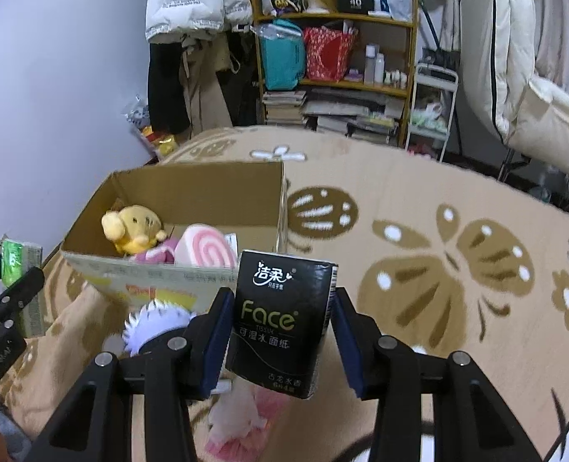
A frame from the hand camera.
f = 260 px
Query: What's the camera's distance to the spot at pixel (68, 271)? I need it in cm.
Result: 32.2
Query: Give me the range from the camera to the spot at pixel (322, 398). I need it in cm.
Result: 20.7
Query: Give the depth of the spot at pixel (314, 49) relative to the camera. I need it in cm.
Result: 89.4
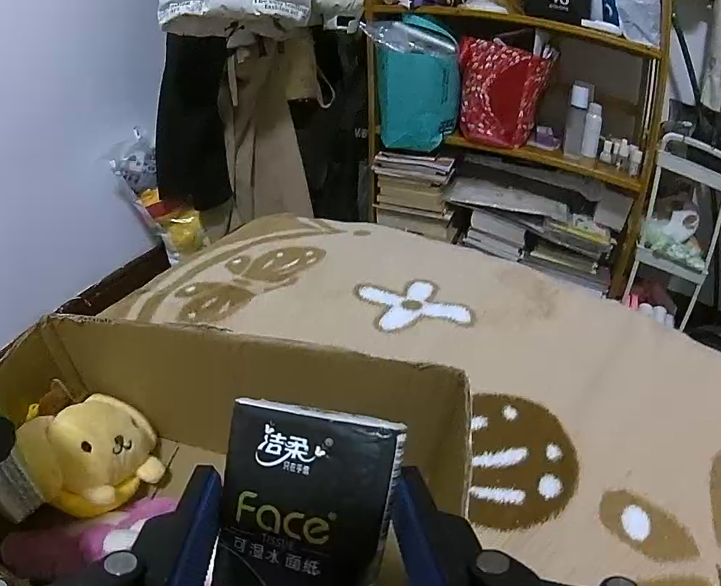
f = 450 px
Query: What's the camera's distance to the spot at pixel (31, 117)? I need it in cm.
Result: 81.9
Query: Give me the range from the camera to the spot at pixel (462, 44). I need it in cm.
Result: 91.9
Query: Give the depth of the spot at pixel (6, 74) relative to the camera. I need it in cm.
Result: 71.8
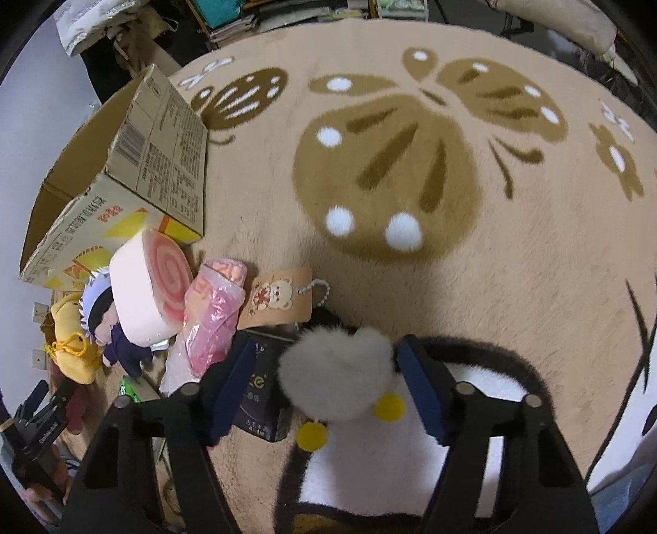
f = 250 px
Query: What's the camera's distance to the spot at pixel (535, 303)? I need it in cm.
Result: 13.1
Query: Give me the range from the camera to the spot at pixel (449, 226). I need it in cm.
Result: 15.8
Query: Give the depth of the spot at pixel (331, 76) relative to the camera. I need it in cm.
Result: 21.8
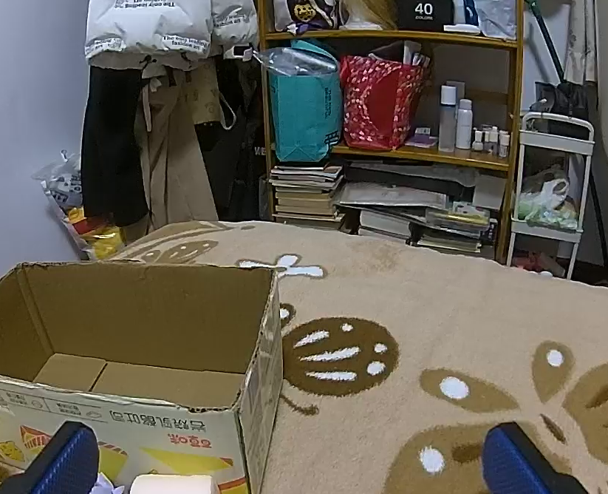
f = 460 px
Query: What's the camera's distance to the spot at pixel (331, 139)? I need it in cm.
Result: 122.8
Query: Give me the range from the camera to the spot at pixel (93, 15). I need it in cm.
Result: 86.6
Query: Give the depth of the spot at pixel (80, 136) relative to the camera. I need it in cm.
Result: 130.8
